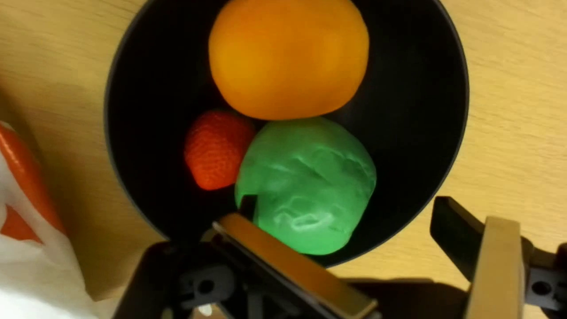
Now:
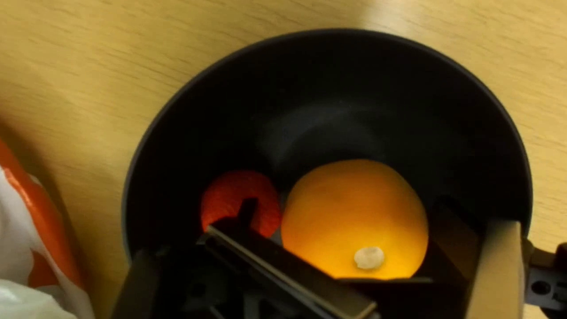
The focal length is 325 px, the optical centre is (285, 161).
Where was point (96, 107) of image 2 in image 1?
[62, 47]
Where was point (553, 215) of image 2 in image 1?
[494, 130]
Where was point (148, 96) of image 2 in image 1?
[114, 33]
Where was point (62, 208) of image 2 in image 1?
[41, 153]
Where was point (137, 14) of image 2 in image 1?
out of view
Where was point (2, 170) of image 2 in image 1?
out of view
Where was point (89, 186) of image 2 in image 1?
[65, 129]
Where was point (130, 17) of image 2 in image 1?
out of view
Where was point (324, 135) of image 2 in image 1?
hidden
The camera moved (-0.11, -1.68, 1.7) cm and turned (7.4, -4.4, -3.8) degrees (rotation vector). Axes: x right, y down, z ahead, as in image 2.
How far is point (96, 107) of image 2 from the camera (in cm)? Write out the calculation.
Match in image 1: (62, 47)
Lens distortion: small
With the camera's turn undone = (62, 47) rotated by (-7.4, 4.4, 3.8) degrees = (110, 84)
Disparity in y = 84 − 107 = -23 px
Pixels from centre = 84 − 161 = -77 px
Depth = (focal length × move down − pixels from centre × move ahead) ÷ disparity = (325 × (-1.68) − (-77) × 1.7) ÷ (-23) = (-546 − (-130.9)) ÷ (-23) = -415.1 ÷ (-23) = 18.0 cm
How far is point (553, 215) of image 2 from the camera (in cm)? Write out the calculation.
Match in image 1: (494, 130)
Lens distortion: small
With the camera's turn undone = (494, 130) rotated by (-7.4, 4.4, 3.8) degrees = (531, 187)
Disparity in y = 187 − 215 = -28 px
Pixels from centre = 187 − 161 = 26 px
Depth = (focal length × move down − pixels from centre × move ahead) ÷ disparity = (325 × (-1.68) − 26 × 1.7) ÷ (-28) = (-546 − 44.2) ÷ (-28) = -590.2 ÷ (-28) = 21.1 cm
